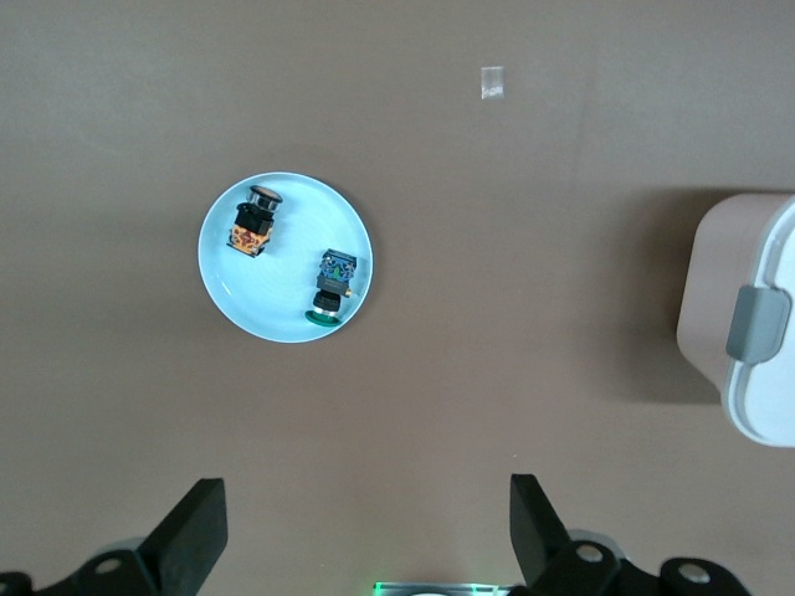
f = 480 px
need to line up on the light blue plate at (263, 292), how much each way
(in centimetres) Left: 14.4 centimetres and up: 4.1 centimetres.
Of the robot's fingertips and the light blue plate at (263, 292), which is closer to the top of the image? The light blue plate at (263, 292).
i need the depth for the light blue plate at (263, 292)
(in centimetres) Around 53.8 centimetres.
